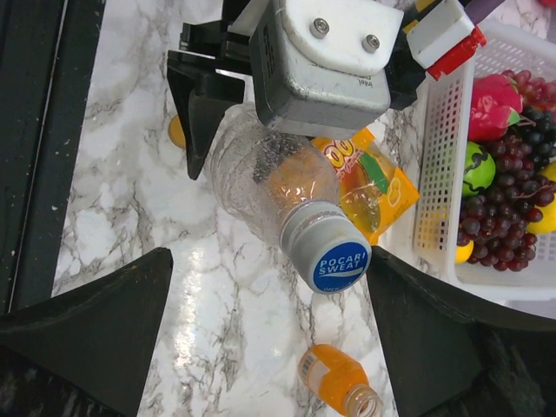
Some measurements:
From the lens, the orange bottle at (334,378) is about 39 cm away.
For the point at (407,216) versus the point at (393,301), the deeper object is the point at (407,216).
Between the point at (503,222) and the white cap at (330,254), the lens is nearest to the white cap at (330,254).
From the look of it, the point at (169,349) is 40 cm from the camera.
The point at (503,222) lies at a distance from the orange bottle at (334,378) of about 29 cm.
Relative to the camera, the point at (134,165) is deeper than the point at (282,178) by 22 cm.
